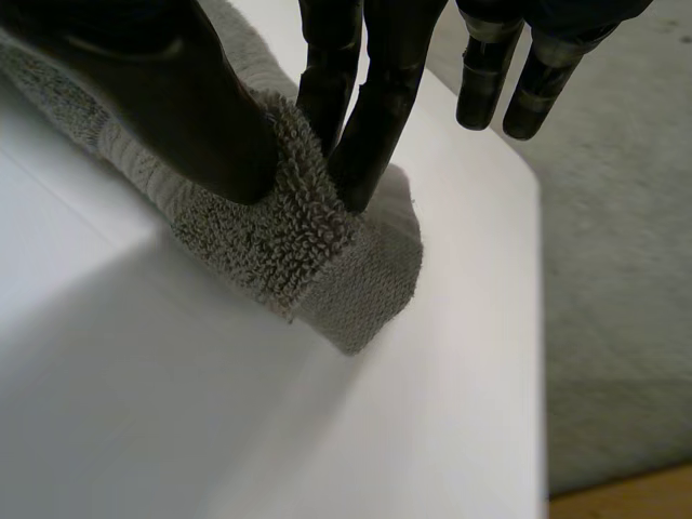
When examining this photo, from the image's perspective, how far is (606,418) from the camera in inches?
29.98

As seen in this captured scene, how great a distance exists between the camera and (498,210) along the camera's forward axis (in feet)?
1.40

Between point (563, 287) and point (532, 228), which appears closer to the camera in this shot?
point (532, 228)

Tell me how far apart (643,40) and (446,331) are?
46.6 cm

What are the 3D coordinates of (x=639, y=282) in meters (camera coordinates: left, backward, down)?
(-0.436, -0.620, 0.039)

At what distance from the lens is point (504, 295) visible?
328 millimetres

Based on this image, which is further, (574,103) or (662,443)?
(662,443)

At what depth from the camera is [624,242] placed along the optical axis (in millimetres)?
601

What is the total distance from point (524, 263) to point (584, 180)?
0.28 m

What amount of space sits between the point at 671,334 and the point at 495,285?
1.648ft

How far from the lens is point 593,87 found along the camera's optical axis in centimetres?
52.6

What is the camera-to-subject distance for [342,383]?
203mm

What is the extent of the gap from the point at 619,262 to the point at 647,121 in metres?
0.20

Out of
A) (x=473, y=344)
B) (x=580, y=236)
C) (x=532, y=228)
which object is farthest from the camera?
(x=580, y=236)

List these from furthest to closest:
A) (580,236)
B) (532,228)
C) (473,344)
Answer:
(580,236) → (532,228) → (473,344)

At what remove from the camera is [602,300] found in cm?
65.4

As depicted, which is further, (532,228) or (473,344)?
(532,228)

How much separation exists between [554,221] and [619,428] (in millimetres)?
432

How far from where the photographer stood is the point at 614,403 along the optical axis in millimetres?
738

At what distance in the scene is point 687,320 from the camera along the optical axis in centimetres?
62.1

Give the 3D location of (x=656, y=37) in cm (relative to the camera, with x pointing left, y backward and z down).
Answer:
(-35.9, -48.2, -25.0)

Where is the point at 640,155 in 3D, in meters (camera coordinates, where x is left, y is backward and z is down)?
(-0.383, -0.542, -0.130)

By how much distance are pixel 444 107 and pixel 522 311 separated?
0.31 meters
